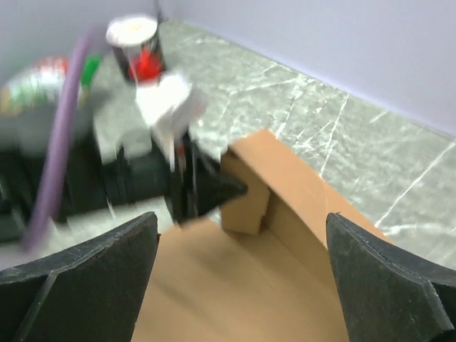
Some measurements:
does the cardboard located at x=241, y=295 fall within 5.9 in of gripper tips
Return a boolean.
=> false
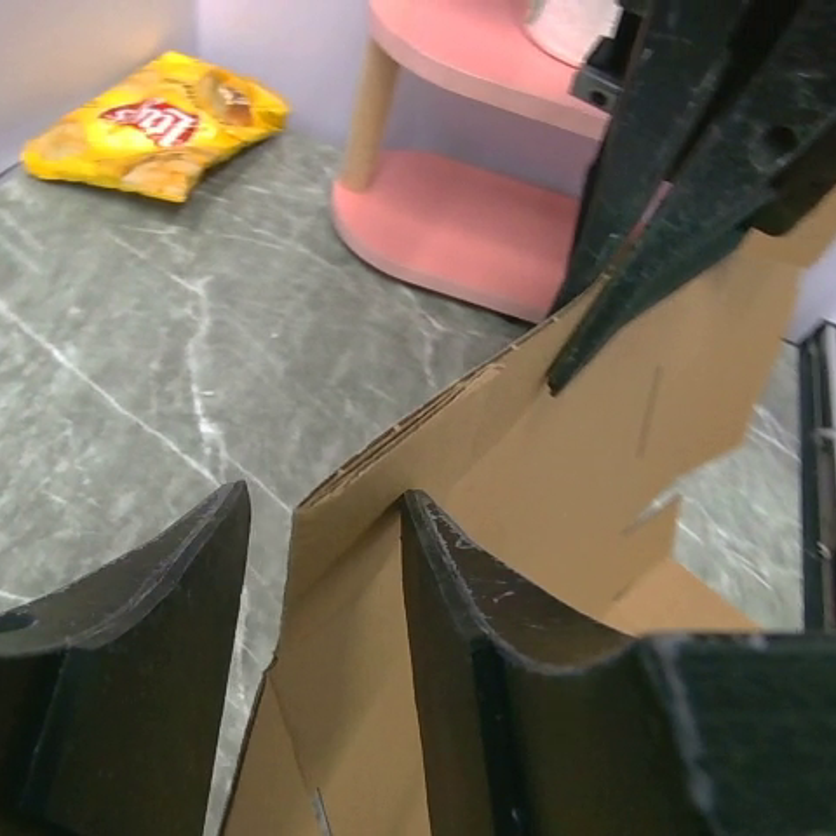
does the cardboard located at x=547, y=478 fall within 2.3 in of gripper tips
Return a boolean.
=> false
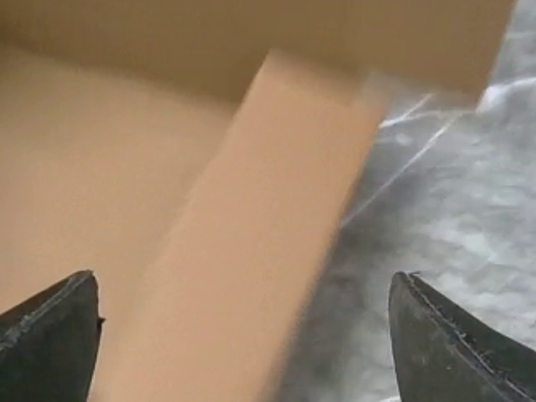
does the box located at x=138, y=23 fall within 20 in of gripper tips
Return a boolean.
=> true
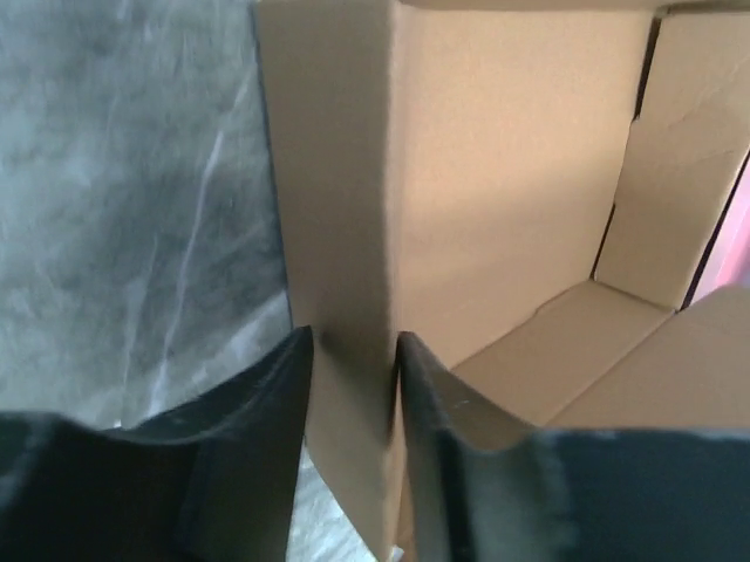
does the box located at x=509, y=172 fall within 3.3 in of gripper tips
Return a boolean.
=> false
